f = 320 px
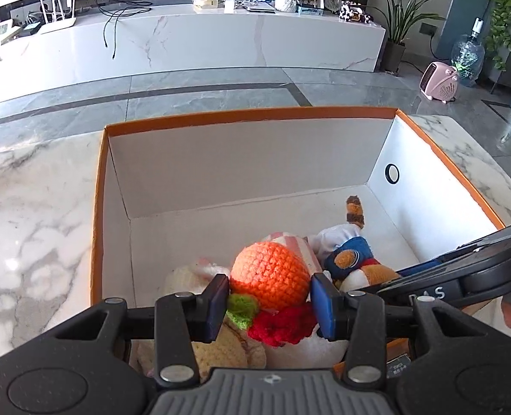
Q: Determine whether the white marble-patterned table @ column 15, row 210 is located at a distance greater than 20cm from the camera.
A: yes
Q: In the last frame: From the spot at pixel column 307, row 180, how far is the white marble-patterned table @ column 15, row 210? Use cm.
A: The distance is about 35.8cm.
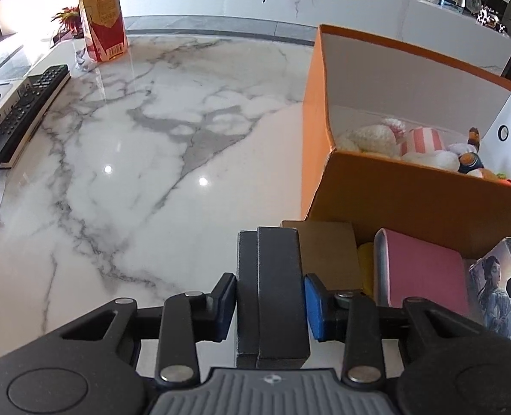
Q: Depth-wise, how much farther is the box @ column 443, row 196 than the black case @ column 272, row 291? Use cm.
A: 7.5cm behind.
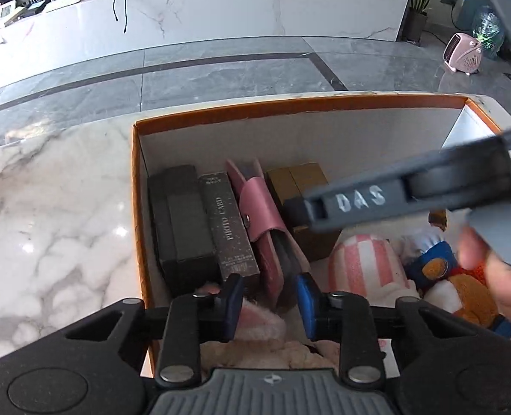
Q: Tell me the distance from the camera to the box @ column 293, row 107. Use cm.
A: About 21.1cm from the camera.
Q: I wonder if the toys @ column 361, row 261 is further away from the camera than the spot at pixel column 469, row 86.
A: no
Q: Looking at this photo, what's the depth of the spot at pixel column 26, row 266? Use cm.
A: About 24.2cm.
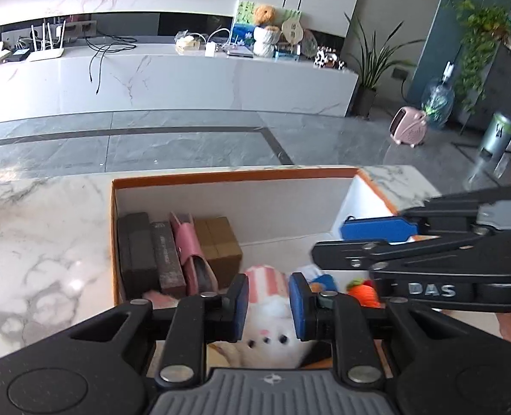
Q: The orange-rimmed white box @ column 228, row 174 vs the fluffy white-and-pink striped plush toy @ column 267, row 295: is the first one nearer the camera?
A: no
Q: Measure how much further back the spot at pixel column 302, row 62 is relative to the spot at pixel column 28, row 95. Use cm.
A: by 49.6cm
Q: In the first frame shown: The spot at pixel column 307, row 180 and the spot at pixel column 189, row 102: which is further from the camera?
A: The spot at pixel column 189, row 102 is more distant.
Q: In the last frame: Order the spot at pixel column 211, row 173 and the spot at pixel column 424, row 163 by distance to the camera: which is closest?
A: The spot at pixel column 211, row 173 is closer.
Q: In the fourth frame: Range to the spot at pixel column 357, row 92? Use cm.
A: Around 197.2cm.
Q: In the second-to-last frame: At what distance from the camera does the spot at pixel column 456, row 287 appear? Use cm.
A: About 18.2cm.
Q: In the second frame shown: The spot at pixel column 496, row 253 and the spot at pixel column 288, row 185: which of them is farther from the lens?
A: The spot at pixel column 288, row 185, by depth.
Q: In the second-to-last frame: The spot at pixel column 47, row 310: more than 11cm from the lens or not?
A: yes
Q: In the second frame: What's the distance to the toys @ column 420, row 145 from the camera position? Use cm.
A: 28.3cm from the camera.
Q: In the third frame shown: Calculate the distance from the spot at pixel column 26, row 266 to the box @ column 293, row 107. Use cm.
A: Somewhere around 27.5cm.
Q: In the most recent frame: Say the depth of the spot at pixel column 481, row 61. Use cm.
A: Its depth is about 196.7cm.
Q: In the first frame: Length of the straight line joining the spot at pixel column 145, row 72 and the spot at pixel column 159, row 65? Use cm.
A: 8.2cm or so.
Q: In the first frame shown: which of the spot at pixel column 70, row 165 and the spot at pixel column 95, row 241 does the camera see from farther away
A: Farther: the spot at pixel column 70, row 165
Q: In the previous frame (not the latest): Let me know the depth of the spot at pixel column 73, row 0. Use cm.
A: Approximately 105.8cm.
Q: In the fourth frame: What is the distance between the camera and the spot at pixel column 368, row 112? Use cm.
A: Estimated at 201.8cm.
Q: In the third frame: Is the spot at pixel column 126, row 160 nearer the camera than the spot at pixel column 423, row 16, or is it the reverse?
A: The spot at pixel column 126, row 160 sits closer.
